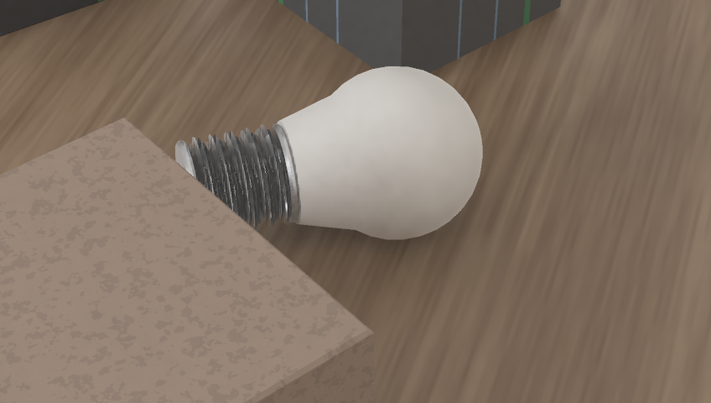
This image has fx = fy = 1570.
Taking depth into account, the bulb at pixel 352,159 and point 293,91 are 8.0cm apart.
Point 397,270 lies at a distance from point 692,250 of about 7.6cm.
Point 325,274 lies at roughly 39.4cm from the camera.
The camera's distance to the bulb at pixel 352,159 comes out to 37.7cm.
